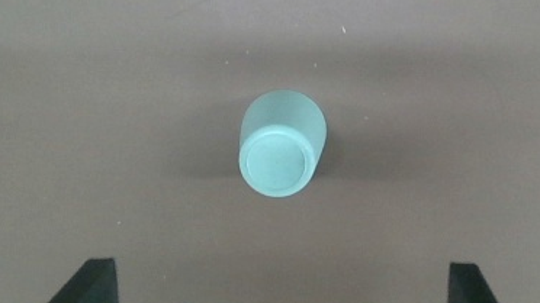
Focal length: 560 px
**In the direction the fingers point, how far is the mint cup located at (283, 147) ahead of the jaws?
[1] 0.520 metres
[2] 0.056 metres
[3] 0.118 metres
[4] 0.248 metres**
4

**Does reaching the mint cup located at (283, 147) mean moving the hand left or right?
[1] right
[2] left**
2

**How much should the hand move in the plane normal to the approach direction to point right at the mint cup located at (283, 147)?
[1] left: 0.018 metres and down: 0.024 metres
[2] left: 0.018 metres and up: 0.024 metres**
1

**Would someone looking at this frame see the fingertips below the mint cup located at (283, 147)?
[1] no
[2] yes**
2

